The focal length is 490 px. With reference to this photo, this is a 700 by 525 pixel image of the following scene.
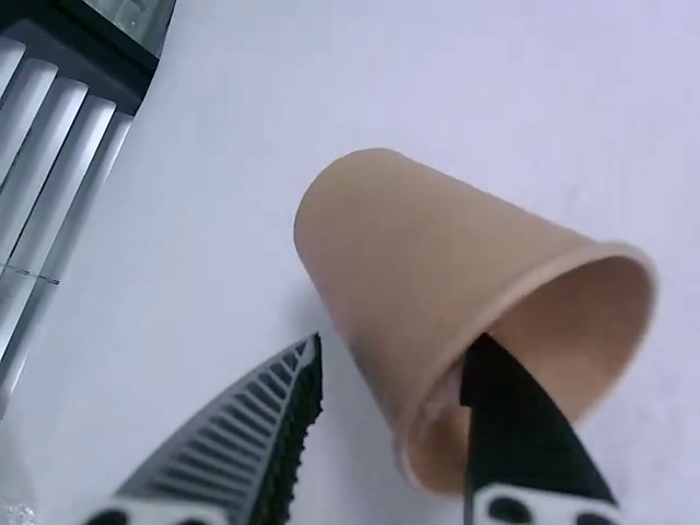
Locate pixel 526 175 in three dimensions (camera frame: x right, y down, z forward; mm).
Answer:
(64, -31, 179)

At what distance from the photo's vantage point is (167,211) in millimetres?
315

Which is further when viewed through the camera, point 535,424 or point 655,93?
point 655,93

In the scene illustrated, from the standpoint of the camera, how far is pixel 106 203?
1.213 feet

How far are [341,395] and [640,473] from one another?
100 millimetres

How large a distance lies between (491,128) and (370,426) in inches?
4.84

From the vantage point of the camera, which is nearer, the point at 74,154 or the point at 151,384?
the point at 151,384

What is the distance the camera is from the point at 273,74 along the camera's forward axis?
0.30 meters

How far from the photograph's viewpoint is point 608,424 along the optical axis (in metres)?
0.14

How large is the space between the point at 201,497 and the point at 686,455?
0.12m

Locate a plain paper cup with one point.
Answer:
[459, 275]

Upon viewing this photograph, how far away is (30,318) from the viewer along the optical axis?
376mm

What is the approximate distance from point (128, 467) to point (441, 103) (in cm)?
23.1

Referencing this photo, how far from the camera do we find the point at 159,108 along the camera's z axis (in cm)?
37.2

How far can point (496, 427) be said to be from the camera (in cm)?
9.4

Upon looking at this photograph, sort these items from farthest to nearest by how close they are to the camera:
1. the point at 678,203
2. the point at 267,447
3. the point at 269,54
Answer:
1. the point at 269,54
2. the point at 678,203
3. the point at 267,447

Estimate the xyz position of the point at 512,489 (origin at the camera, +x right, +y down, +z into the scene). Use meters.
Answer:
(0.026, 0.036, 0.079)

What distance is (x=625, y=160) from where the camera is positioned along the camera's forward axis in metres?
0.16
